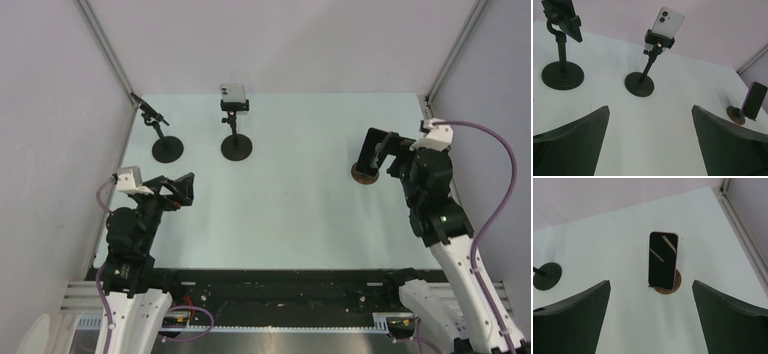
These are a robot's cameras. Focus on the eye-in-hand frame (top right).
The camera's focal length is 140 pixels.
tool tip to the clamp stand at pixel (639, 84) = 36.7cm
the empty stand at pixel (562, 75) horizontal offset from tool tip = Left 26.1cm
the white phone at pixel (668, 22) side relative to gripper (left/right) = Right
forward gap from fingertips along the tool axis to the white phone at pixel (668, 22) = 31.2cm
